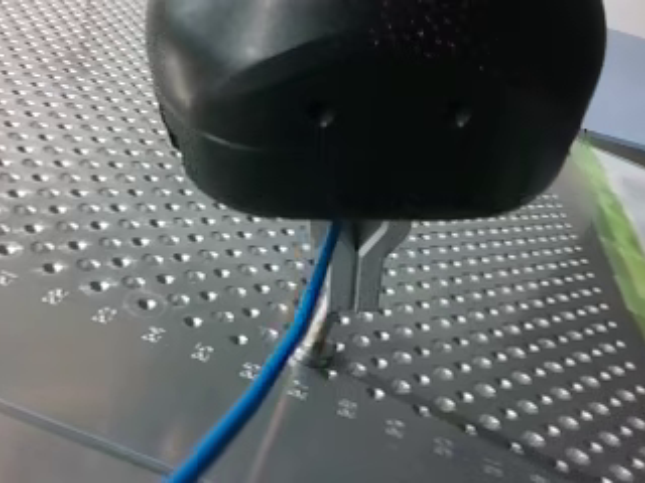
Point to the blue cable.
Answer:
[273,371]

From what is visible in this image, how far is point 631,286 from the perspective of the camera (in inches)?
17.18

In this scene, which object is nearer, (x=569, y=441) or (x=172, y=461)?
(x=172, y=461)

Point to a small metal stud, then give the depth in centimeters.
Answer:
(319, 349), 25.4 centimeters

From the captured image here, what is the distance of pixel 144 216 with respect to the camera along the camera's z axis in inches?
11.83

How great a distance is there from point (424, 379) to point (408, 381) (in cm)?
1.1

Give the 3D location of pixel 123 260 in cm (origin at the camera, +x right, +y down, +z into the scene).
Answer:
(-8.7, 0.8, 26.7)

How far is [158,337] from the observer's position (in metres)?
0.23

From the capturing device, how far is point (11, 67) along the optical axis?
0.39m

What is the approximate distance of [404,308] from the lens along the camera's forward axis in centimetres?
31.4

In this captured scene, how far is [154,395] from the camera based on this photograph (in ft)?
0.68

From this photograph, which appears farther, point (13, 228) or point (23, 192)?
point (23, 192)

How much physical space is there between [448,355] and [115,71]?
0.32 m

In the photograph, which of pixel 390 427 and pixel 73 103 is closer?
pixel 390 427

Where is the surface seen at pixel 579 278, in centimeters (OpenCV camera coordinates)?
(17.4, 2.5, 41.9)

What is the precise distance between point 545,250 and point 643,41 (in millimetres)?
927

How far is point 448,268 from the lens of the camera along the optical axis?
0.36m

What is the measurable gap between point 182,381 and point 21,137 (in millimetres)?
187

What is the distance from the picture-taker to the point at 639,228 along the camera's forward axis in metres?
0.56
